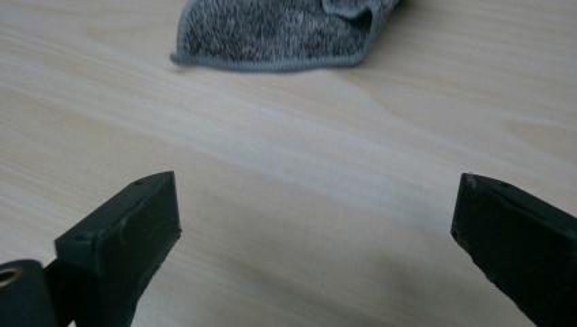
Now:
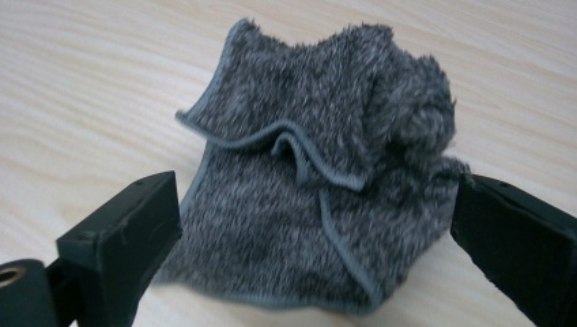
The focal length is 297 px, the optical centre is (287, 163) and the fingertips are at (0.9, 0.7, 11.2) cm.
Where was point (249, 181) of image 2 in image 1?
out of view
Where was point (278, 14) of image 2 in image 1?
out of view
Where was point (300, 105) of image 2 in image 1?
out of view
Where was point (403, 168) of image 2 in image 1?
out of view
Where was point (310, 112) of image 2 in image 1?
out of view
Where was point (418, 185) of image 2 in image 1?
out of view
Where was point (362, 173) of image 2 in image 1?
out of view
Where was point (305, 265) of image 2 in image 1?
[311, 26]
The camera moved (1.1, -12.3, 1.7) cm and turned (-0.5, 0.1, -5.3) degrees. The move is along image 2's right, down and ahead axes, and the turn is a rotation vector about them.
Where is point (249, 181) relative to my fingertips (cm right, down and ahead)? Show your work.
In image 1: out of view, so can't triangulate
Depth ≈ 16.6 cm
Right of the camera = (x - centre x) × depth / focal length = (249 - 287) × 16.6 / 297 = -2.1 cm
Down from the camera = (y - centre y) × depth / focal length = (181 - 163) × 16.6 / 297 = 1.0 cm
From the fingertips = (right, down, depth) - fingertips = (-2.1, 1.0, 16.6) - (0.9, 0.7, 11.2) = (-3.0, 0.3, 5.4) cm
Between the fingers? no
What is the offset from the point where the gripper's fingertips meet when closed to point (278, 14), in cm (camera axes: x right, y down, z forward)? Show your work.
In image 1: out of view, so can't triangulate
Depth ≈ 24.5 cm
Right of the camera = (x - centre x) × depth / focal length = (278 - 287) × 24.5 / 297 = -0.7 cm
Down from the camera = (y - centre y) × depth / focal length = (14 - 163) × 24.5 / 297 = -12.3 cm
From the fingertips = (right, down, depth) - fingertips = (-0.7, -12.3, 24.5) - (0.9, 0.7, 11.2) = (-1.6, -13.0, 13.3) cm
Between the fingers? no
